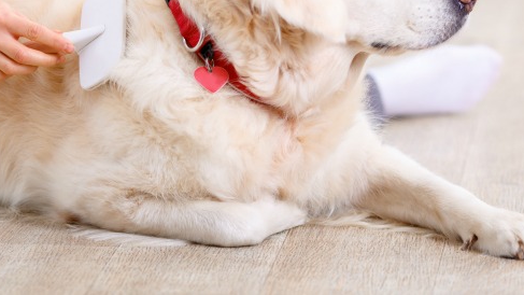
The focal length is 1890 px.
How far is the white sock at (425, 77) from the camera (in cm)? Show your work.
Edge pixels: (365, 77), (500, 66)
Actual span ≈ 16.3 cm
Span in pixels = √((500 - 365)² + (77 - 66)²) = 135 px
Distance = focal length · actual span / span in pixels = 1890 · 16.3 / 135 = 228.2 cm
